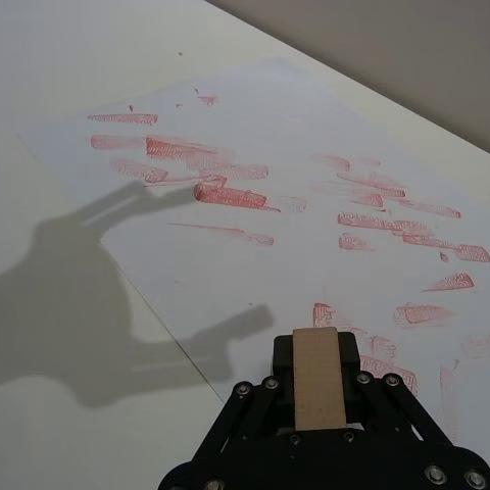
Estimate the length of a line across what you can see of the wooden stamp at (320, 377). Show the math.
Physical span ≈ 1.7 cm
Opposite edges: (293, 380), (340, 376)
Span in pixels = √((340 - 293)² + (380 - 376)²) = 47 px
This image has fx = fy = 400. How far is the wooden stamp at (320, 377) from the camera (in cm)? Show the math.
Depth = focal length · physical span / span in pixels = 400 · 1.7 / 47 = 14.5 cm
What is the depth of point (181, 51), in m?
0.284
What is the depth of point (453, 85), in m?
0.311
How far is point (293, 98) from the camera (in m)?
0.274
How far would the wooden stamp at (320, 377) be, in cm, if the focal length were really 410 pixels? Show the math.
Depth = focal length · physical span / span in pixels = 410 · 1.7 / 47 = 14.8 cm
